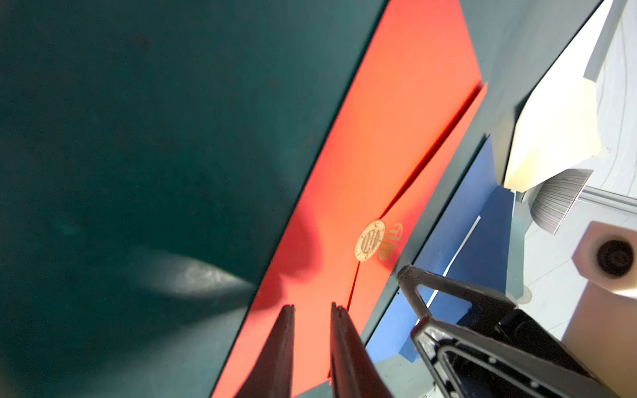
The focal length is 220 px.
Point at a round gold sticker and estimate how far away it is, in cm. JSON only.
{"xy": [370, 239], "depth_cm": 12.8}
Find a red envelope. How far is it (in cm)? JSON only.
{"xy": [416, 93], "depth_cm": 10.5}
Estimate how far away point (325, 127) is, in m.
0.08
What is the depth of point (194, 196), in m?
0.06
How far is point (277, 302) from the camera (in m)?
0.10
